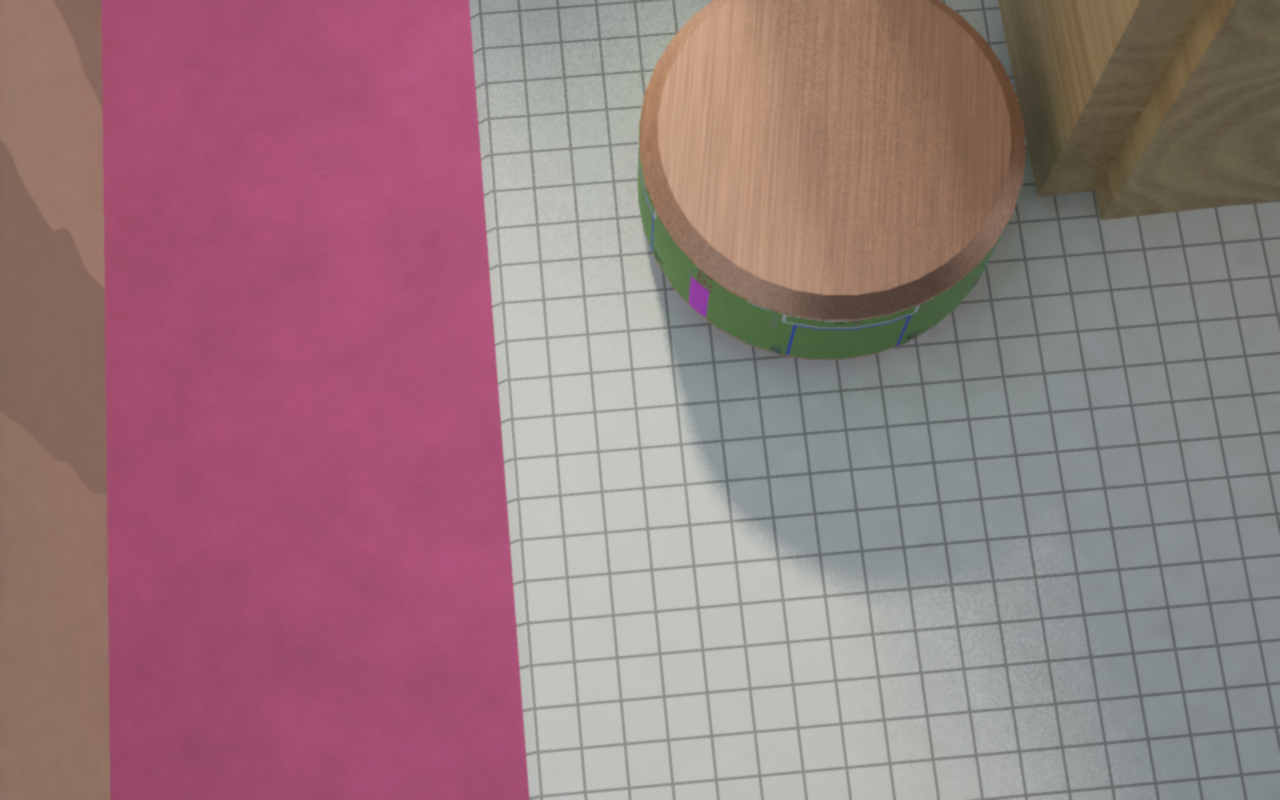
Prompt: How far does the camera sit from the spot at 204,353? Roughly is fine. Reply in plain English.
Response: Approximately 137 cm.

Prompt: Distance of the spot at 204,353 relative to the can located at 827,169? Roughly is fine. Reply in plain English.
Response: It comes to 102 cm.

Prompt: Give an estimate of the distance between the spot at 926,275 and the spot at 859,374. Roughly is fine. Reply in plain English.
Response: approx 4 cm

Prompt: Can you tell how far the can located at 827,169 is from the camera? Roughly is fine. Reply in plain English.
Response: Roughly 41 cm.

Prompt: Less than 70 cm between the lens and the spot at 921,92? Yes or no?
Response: yes

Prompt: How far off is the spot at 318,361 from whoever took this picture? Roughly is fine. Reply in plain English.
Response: 137 cm from the camera.

